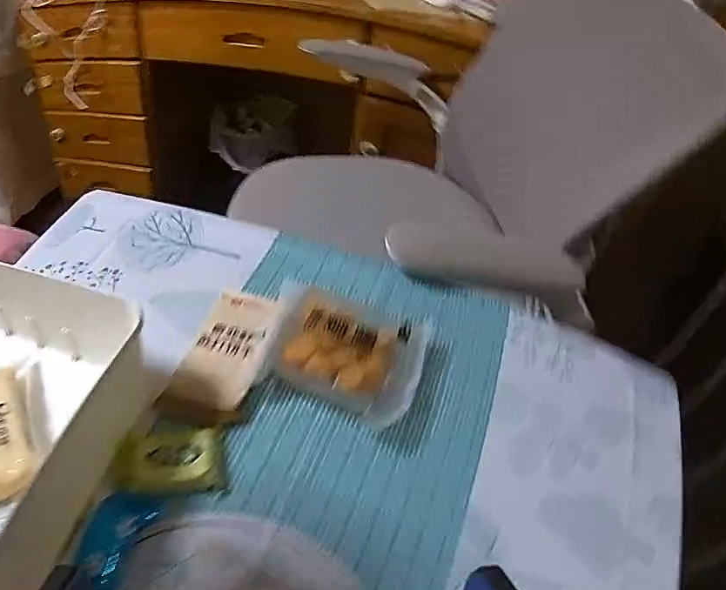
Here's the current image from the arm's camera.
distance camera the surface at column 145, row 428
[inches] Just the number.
13.4
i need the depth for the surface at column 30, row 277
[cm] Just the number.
32.8
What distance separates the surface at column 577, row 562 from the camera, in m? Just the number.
0.334
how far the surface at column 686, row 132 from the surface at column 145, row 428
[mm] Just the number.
618
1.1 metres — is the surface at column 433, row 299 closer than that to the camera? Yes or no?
Yes.
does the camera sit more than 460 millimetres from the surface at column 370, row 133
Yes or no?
Yes.
